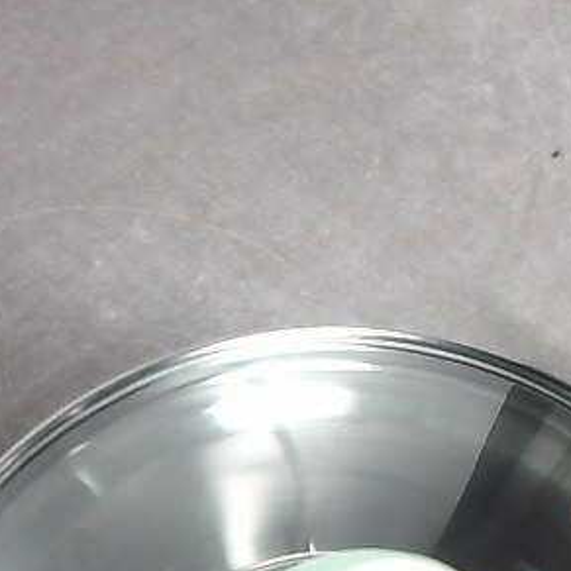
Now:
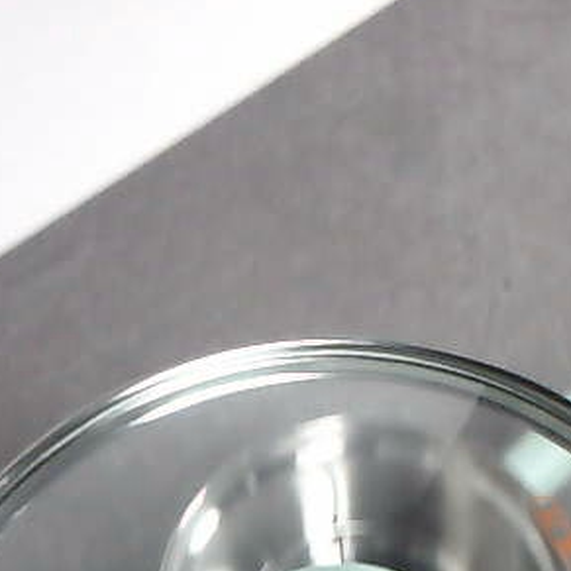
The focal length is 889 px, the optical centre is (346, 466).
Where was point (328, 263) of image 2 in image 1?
[293, 101]
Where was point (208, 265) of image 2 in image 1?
[110, 87]
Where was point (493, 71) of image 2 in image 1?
out of view
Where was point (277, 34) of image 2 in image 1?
out of view
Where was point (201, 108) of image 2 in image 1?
out of view
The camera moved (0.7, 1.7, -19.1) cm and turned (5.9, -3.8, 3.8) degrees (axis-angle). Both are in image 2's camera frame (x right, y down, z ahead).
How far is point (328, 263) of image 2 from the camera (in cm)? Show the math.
In image 1: (293, 101)
Lens distortion: small
Corrected for the turn = (293, 101) rotated by (-5.9, 3.8, -3.8) degrees = (333, 207)
Disparity in y = 207 − 263 = -56 px
Pixels from centre = 207 − 466 = -259 px
Depth = (focal length × move down − pixels from centre × move ahead) / disparity = (889 × 1.7 − (-259) × (-19.1)) / (-56) = (1511.3 − 4946.9) / (-56) = -3435.6 / (-56) = 61.4 cm
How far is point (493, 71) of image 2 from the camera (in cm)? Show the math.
In image 1: out of view, so can't triangulate
Depth ≈ 75.0 cm
